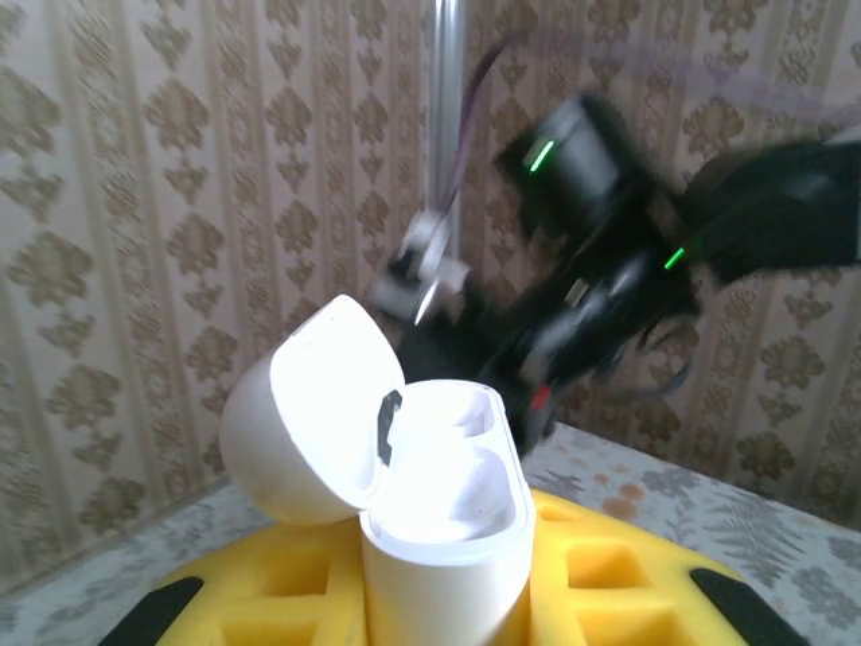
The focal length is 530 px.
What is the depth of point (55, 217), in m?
0.481
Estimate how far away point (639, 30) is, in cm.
65.1
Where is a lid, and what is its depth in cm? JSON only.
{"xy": [300, 417], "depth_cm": 5.6}
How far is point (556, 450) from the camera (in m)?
0.735
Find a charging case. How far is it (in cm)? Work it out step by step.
Position in the image: (330, 440)
Opposite edges: (284, 342), (513, 610)
Apparent span = √((513 − 284)² + (610 − 342)²) = 353 px
Actual span ≈ 4.1 cm
Distance from the camera = focal length × actual span ÷ apparent span = 530 × 4.1 ÷ 353 = 6.2 cm
